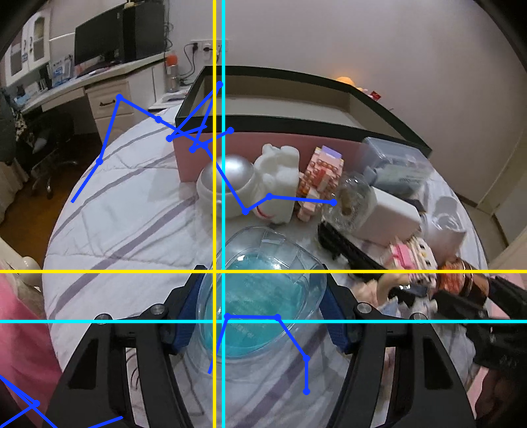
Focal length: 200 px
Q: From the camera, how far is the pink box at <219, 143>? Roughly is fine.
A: approximately 0.14 meters
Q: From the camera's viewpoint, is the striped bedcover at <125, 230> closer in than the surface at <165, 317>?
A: no
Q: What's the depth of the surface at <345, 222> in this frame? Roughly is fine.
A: approximately 0.13 meters
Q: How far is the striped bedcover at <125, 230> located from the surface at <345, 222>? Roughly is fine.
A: approximately 0.16 meters
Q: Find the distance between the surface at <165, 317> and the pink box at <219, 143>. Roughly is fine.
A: approximately 0.12 meters
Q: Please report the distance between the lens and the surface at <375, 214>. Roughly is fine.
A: approximately 0.13 meters
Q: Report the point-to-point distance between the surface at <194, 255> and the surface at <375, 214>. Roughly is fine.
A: approximately 0.13 meters
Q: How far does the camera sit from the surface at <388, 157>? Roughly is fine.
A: approximately 0.14 meters
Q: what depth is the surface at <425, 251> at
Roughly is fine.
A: approximately 0.12 meters
